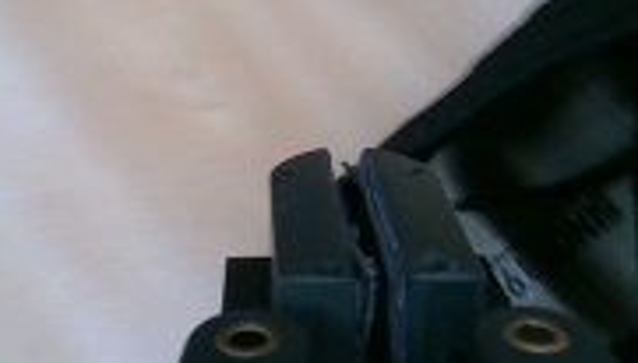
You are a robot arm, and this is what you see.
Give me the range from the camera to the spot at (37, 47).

Approximately 0.233 m.

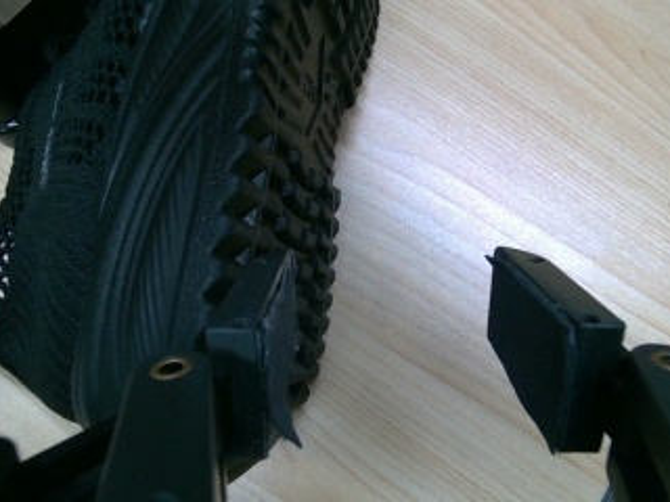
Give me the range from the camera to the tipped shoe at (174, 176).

Approximately 0.102 m.

